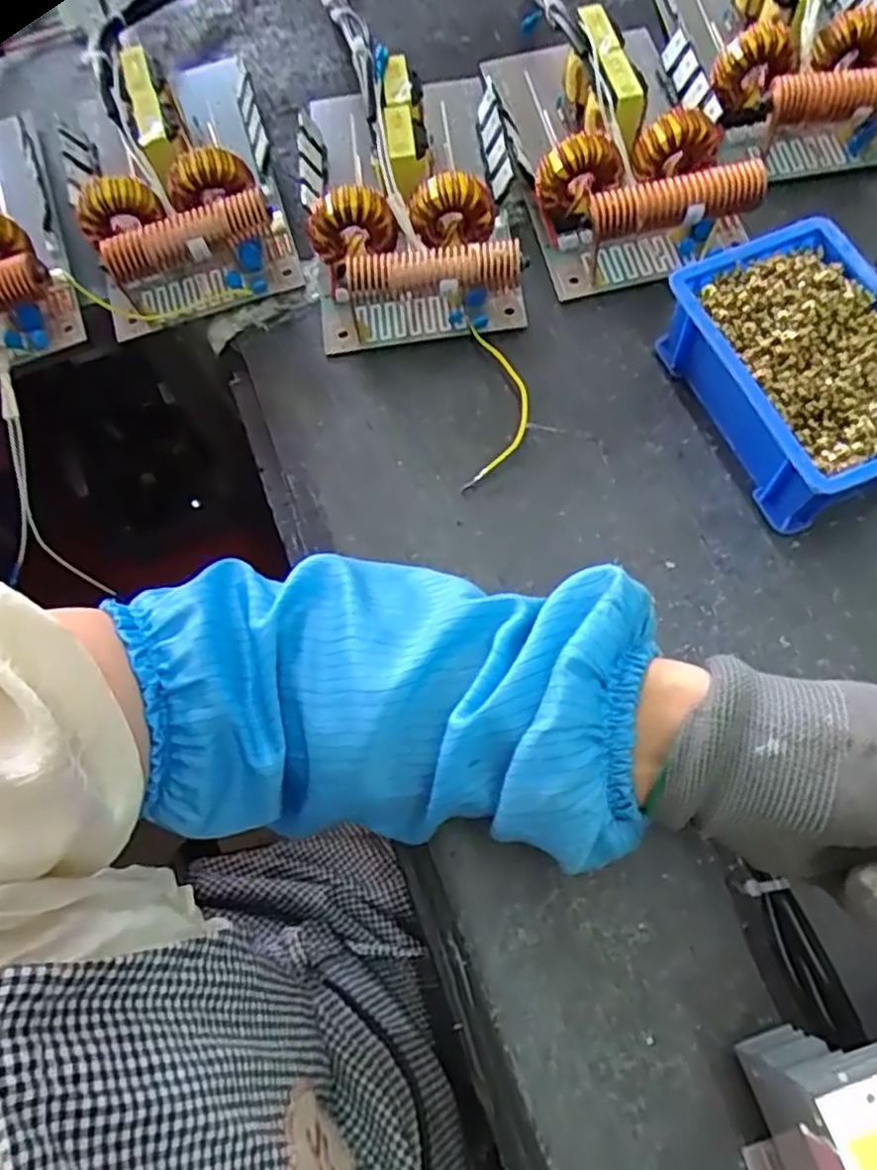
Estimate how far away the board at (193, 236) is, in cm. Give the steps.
Edge pixels: (130, 38), (213, 314)
Real span ≈ 17.9 cm
Span in the image = sqrt((213 - 130)^2 + (314 - 38)^2) = 288 px
Focal length ≈ 720 px
Distance = focal length * real span / span in the image = 720 * 17.9 / 288 = 44.7 cm
